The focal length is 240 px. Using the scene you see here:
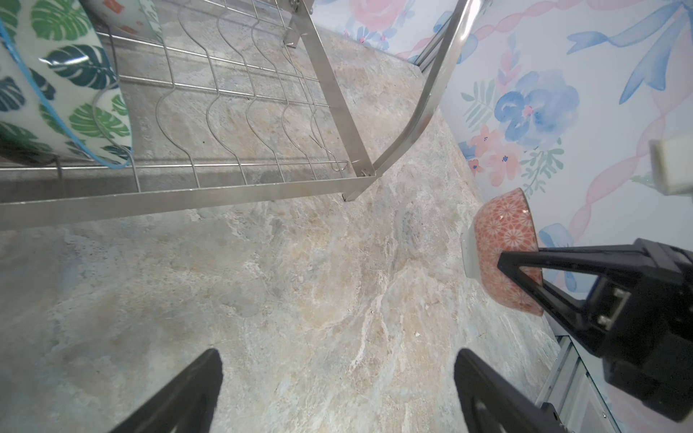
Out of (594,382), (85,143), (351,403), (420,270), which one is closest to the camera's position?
(85,143)

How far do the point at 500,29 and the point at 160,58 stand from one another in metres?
0.682

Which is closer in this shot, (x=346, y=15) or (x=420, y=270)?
(x=420, y=270)

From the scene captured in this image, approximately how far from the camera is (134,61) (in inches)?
10.02

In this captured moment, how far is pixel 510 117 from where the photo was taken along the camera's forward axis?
22.25 inches

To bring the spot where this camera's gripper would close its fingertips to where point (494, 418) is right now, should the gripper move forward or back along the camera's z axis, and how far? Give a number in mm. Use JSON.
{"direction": "back", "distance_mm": 23}

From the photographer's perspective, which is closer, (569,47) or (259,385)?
(259,385)

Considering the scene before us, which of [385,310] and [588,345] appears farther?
[385,310]

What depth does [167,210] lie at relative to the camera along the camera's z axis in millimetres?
183

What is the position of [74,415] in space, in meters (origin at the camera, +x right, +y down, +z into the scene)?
(-0.167, 0.113, 0.152)

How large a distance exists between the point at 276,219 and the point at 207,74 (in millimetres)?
190

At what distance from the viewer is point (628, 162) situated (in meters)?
0.436

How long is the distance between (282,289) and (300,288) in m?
0.019

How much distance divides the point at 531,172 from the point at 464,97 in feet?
0.800

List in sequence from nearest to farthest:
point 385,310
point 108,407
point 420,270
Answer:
point 108,407 → point 385,310 → point 420,270

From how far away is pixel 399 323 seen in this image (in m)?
0.308

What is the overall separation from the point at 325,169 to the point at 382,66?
1.164 ft

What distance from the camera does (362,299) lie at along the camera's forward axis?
29.4cm

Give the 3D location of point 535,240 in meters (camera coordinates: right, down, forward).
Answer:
(0.158, 0.014, 0.196)

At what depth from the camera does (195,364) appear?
82 millimetres

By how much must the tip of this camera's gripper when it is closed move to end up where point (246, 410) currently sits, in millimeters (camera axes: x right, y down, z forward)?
(-76, 92, 103)

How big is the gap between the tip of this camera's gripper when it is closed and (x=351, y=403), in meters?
0.190

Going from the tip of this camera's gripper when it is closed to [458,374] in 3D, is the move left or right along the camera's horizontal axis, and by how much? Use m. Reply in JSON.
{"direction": "right", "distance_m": 0.045}

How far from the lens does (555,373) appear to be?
45.0cm

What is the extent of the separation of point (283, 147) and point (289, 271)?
152 millimetres

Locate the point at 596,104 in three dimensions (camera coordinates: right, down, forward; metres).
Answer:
(0.481, -0.207, 0.457)

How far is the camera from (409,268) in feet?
1.163
